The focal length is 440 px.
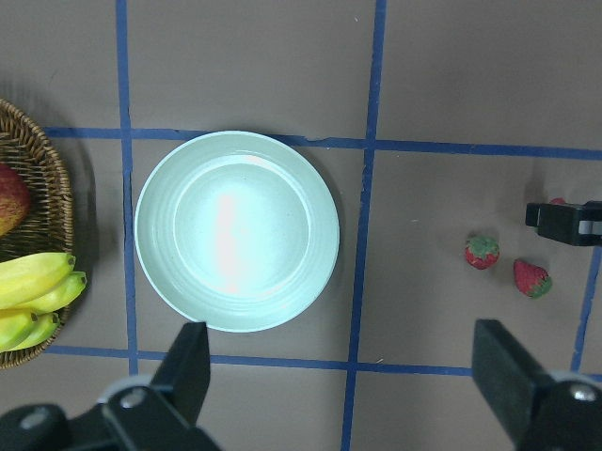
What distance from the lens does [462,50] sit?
0.41 m

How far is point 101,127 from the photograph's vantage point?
16.86 inches

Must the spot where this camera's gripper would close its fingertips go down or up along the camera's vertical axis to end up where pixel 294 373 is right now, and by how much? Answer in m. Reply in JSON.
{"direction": "down", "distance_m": 0.124}

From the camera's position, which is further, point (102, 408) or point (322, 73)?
point (322, 73)

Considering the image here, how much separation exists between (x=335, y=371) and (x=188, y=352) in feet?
1.25

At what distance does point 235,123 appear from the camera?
425mm

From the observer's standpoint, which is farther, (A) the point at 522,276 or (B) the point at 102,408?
(A) the point at 522,276

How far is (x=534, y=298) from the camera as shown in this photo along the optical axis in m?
0.43

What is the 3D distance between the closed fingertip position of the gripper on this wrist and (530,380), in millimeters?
67

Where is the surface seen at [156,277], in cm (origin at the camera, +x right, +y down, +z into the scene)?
(-14.9, 5.3, 43.3)

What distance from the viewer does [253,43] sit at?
16.14 inches

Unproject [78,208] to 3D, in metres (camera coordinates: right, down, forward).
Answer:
(-0.233, -0.016, 0.445)

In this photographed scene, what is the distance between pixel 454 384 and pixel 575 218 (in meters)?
0.24

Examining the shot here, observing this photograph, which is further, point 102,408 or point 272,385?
point 272,385

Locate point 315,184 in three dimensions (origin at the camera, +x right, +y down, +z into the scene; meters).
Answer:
(0.007, -0.037, 0.418)

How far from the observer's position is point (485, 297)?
1.498ft

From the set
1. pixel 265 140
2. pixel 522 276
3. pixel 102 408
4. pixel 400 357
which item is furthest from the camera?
pixel 400 357

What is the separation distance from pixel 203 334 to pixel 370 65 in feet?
1.12

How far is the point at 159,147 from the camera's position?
431 millimetres

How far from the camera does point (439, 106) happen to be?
0.42 meters

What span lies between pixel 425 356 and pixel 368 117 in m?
0.26

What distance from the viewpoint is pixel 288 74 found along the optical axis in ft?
1.36

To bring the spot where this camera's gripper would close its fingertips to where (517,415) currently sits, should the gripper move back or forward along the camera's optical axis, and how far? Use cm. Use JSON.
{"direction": "back", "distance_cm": 4.6}

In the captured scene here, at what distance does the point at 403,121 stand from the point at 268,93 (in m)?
0.13

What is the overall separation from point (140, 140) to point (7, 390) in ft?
1.07

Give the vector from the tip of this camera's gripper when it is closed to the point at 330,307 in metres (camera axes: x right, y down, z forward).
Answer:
(0.012, 0.050, 0.303)

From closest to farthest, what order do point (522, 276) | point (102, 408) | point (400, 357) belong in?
point (102, 408)
point (522, 276)
point (400, 357)
